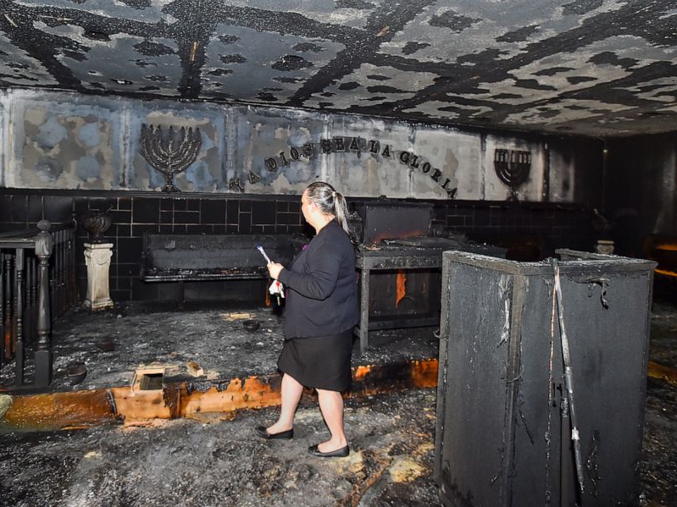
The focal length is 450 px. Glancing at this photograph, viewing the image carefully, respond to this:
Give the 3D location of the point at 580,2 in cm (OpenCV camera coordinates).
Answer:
(169, -176, 323)

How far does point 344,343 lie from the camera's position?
2.71m

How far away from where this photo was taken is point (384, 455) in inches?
115

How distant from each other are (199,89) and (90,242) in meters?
2.47

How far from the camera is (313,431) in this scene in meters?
3.18

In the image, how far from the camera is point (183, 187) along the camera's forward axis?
6472mm

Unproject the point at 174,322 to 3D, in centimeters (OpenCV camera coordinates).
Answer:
(-194, 81, 528)

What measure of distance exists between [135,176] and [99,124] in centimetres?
81

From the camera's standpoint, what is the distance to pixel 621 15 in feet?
11.3

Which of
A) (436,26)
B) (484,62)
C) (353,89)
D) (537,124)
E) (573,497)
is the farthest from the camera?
(537,124)

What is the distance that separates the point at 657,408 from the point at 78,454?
4.28 metres

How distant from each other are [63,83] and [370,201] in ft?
13.5

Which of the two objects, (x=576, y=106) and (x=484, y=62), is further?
(x=576, y=106)

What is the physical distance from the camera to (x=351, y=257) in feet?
8.81

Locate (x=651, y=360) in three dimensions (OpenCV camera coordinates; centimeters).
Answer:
(304, 104, 453)

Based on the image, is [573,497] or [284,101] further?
[284,101]

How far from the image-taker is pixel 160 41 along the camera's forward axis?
158 inches

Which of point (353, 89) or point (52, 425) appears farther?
point (353, 89)

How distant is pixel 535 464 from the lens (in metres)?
2.06

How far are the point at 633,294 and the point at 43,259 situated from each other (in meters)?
3.76

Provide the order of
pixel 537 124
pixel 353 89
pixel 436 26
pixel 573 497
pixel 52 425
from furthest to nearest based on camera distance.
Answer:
pixel 537 124
pixel 353 89
pixel 436 26
pixel 52 425
pixel 573 497

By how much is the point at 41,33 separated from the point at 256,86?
7.84ft

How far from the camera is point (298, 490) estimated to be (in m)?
2.51
